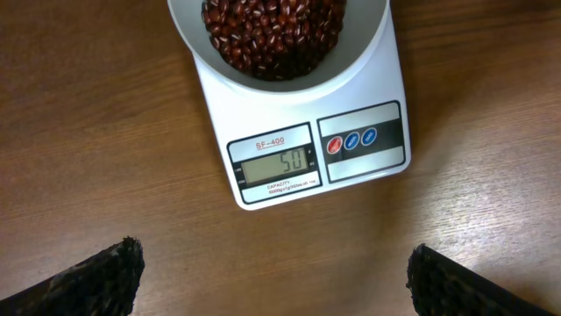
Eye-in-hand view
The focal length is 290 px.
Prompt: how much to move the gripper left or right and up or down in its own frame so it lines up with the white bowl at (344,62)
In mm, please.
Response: The sideways and vertical offset from the gripper's axis to the white bowl at (344,62) is 37 mm right and 49 mm up.

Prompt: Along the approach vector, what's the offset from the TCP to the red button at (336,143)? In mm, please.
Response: The red button at (336,143): 142 mm.

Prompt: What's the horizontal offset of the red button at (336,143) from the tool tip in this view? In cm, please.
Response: Something like 4.5 cm right.

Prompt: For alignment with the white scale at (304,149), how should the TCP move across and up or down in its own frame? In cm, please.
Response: It's 1.9 cm right and 2.3 cm down in the gripper's frame.

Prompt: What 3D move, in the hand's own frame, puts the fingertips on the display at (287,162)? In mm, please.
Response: In the end effector's own frame, reaching the display at (287,162) takes a move of 5 mm right, 33 mm down and 136 mm forward.

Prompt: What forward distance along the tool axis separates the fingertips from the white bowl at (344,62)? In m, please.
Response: Approx. 0.103 m.

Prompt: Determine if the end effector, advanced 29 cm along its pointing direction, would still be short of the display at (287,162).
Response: no

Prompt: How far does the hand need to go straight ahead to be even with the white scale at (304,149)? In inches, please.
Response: About 5.5 in, forward only.

